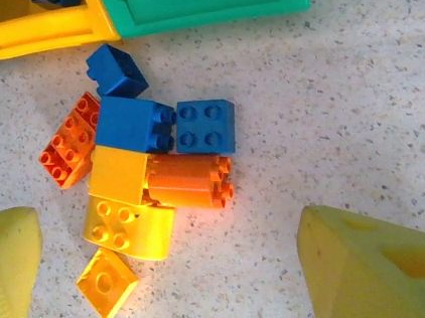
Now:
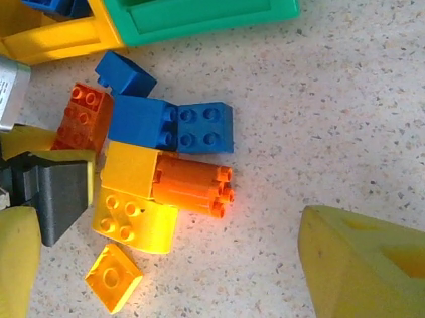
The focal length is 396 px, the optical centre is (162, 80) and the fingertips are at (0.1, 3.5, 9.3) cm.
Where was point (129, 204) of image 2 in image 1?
[122, 210]
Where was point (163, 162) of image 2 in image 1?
[156, 164]
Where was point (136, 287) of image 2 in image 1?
[131, 293]
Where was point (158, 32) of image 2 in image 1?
[156, 23]
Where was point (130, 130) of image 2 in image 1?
[118, 134]
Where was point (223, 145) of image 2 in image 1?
[224, 145]
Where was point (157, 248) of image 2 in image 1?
[154, 254]
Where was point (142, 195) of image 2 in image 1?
[134, 203]
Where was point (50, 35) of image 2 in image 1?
[39, 24]
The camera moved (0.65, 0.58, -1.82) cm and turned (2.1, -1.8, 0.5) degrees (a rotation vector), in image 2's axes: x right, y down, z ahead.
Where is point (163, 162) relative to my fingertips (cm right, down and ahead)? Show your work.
Match in image 1: (156, 164)
Lens distortion: small
Without the rotation = (156, 164) rotated by (-2.1, 1.8, -0.5) degrees = (169, 179)
Shift in y = 179 - 162 = 17 px
Pixels from centre = 179 - 80 = 99 px
Depth = (focal length · move down - pixels from centre · move ahead) / shift = (396 · 0.58 - 99 · (-1.82)) / 17 = (229.68 - (-180.18)) / 17 = 409.86 / 17 = 24.1 cm
Right of the camera = (x - centre x) · depth / focal length = (163 - 162) · 24.1 / 396 = 0.1 cm
Down from the camera = (y - centre y) · depth / focal length = (162 - 80) · 24.1 / 396 = 5.0 cm
Offset = (right, down, depth) - fingertips = (0.1, 5.0, 24.1) - (0.1, 3.5, 9.3) = (0.0, 1.5, 14.8) cm
Between the fingers? no
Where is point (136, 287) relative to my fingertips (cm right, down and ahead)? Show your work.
Match in image 1: (131, 293)
Lens distortion: small
Without the rotation = (131, 293) rotated by (-2.1, 1.8, -0.5) degrees = (145, 312)
Shift in y = 312 - 287 = 25 px
Pixels from centre = 312 - 80 = 232 px
Depth = (focal length · move down - pixels from centre · move ahead) / shift = (396 · 0.58 - 232 · (-1.82)) / 25 = (229.68 - (-422.24)) / 25 = 651.92 / 25 = 26.1 cm
Right of the camera ≈ -1.7 cm
Down from the camera ≈ 13.8 cm
Offset = (right, down, depth) - fingertips = (-1.7, 13.8, 26.1) - (0.1, 3.5, 9.3) = (-1.8, 10.3, 16.8) cm
Between the fingers? no
